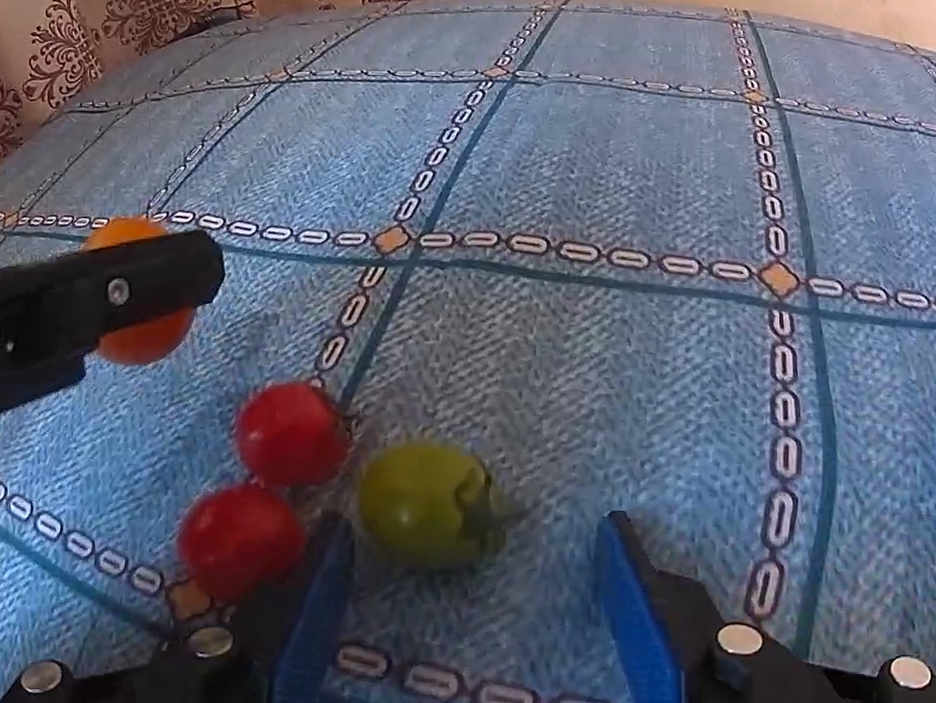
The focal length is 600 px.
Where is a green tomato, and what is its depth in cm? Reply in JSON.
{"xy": [430, 502], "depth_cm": 11.4}
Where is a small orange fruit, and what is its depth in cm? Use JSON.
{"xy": [149, 340], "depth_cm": 12.8}
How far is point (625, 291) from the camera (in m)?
0.169
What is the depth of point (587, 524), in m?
0.129
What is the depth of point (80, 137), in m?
0.314
